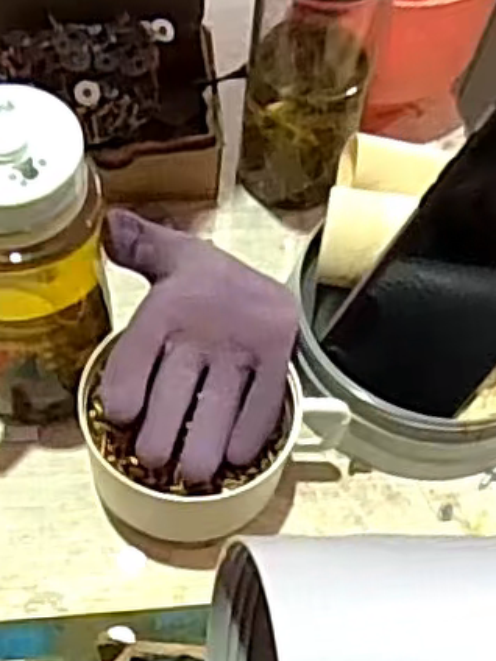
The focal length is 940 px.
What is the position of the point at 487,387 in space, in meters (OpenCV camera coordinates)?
(0.130, 0.032, 0.522)

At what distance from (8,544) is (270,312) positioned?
7.30 inches

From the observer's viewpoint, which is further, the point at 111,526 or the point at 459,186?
the point at 459,186

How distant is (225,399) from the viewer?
466 millimetres

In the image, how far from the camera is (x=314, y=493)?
52.0 cm

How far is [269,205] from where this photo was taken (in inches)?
24.56

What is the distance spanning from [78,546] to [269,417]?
125mm

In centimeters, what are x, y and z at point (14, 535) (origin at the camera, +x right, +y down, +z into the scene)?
(-12.5, 11.0, 48.8)

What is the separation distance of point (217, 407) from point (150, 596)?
0.11 m

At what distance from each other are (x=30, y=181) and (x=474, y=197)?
1.514 ft

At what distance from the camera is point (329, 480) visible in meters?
0.53

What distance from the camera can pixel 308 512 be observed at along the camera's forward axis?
1.692 feet

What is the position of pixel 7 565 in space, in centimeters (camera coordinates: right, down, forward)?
(-12.7, 12.4, 48.0)

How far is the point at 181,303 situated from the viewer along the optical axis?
476 millimetres

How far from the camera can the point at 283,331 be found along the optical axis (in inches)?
18.69

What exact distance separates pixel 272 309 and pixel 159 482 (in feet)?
0.34

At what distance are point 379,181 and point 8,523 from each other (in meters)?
0.28

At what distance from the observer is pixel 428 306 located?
2.253 feet

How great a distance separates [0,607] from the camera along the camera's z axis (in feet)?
1.53
